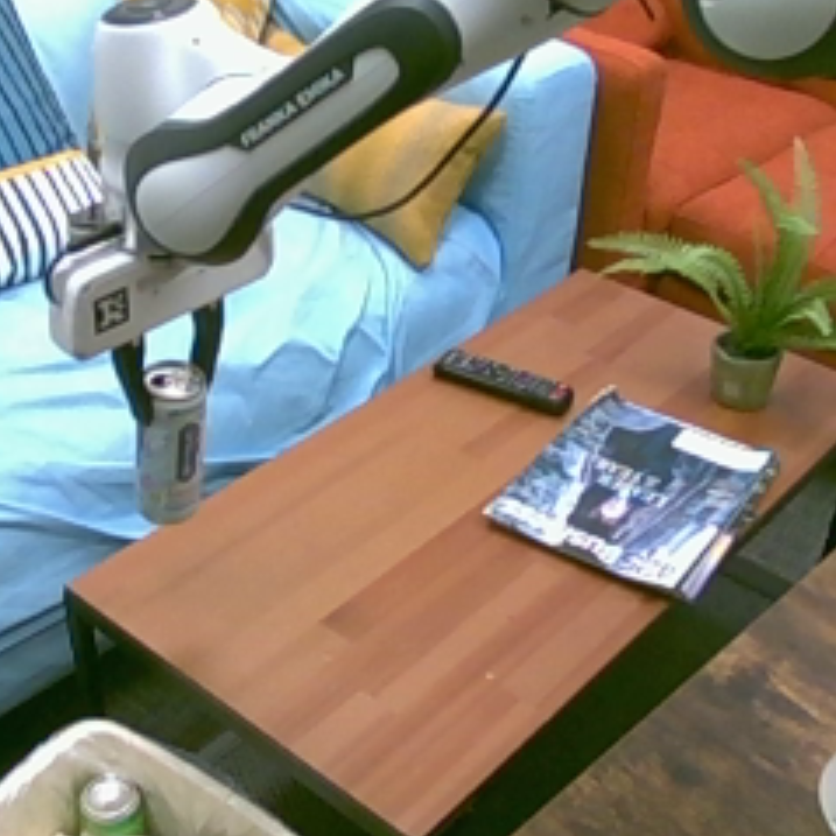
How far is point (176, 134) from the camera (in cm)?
87.3
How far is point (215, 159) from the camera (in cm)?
86.1
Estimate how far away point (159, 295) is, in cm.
107.1
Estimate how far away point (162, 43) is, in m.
0.932
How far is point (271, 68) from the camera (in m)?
0.948
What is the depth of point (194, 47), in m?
0.939
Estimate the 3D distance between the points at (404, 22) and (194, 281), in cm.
35.5
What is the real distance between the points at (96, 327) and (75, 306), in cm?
3.0
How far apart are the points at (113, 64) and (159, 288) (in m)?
0.188
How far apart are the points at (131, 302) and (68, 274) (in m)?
0.058
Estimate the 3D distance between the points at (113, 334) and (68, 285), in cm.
6.0
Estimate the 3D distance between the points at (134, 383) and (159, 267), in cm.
10.8
